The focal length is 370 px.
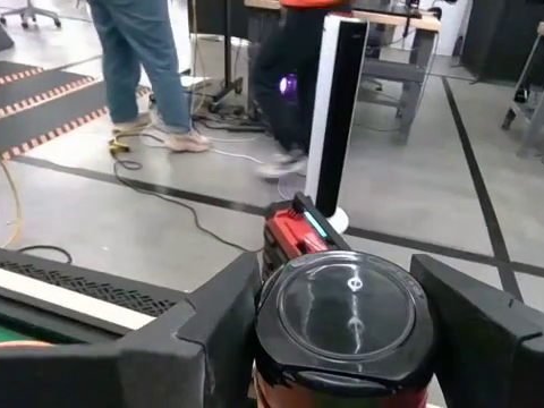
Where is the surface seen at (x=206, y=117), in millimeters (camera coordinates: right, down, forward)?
(-496, -669, 2900)

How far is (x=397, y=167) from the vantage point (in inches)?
92.33

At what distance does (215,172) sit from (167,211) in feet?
1.490

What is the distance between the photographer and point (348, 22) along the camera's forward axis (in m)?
1.286

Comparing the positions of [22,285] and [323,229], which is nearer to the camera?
[22,285]

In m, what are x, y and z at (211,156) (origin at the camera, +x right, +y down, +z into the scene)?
(-0.380, -0.299, 2.388)

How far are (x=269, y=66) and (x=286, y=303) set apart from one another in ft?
7.085

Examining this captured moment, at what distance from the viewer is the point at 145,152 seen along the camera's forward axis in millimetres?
2381

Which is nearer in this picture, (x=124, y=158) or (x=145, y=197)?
(x=145, y=197)

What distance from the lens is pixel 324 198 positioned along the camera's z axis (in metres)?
1.695

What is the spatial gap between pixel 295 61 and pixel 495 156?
1645 millimetres

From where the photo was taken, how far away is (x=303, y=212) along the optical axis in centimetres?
118.0

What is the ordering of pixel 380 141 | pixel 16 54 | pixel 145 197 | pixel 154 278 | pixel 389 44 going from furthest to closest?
pixel 16 54 → pixel 389 44 → pixel 380 141 → pixel 145 197 → pixel 154 278

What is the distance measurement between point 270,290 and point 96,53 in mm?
4699

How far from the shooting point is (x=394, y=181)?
7.178 feet

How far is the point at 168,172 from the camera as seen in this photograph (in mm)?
2197

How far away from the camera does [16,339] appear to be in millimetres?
278
